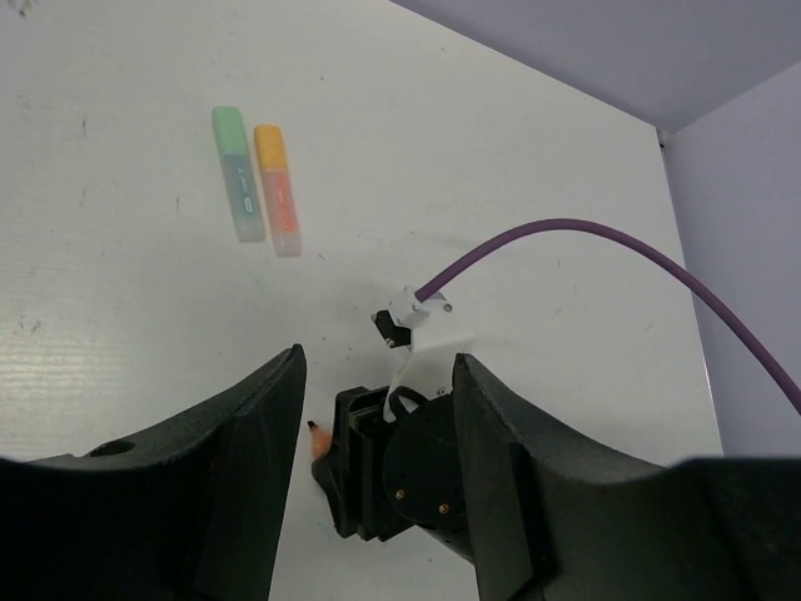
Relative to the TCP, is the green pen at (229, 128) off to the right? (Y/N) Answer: N
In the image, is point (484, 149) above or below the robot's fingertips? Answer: above
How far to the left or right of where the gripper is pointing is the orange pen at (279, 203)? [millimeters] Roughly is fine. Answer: left 101 mm
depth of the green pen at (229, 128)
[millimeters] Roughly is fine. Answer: ~414 mm
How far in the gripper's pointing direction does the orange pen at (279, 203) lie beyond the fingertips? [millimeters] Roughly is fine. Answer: ~255 mm
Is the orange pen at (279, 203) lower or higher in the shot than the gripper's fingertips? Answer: higher
